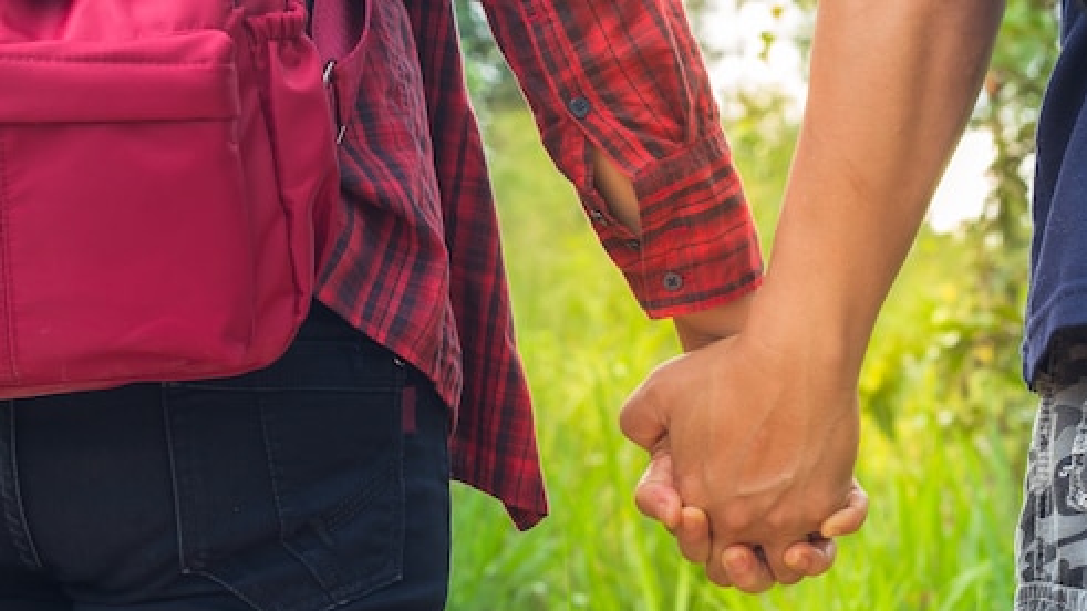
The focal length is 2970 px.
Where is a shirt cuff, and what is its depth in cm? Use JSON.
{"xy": [685, 233], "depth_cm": 149.0}
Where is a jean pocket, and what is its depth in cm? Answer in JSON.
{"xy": [295, 477], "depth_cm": 127.4}
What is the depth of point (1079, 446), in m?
1.28
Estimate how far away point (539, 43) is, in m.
1.42
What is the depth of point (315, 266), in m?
1.27
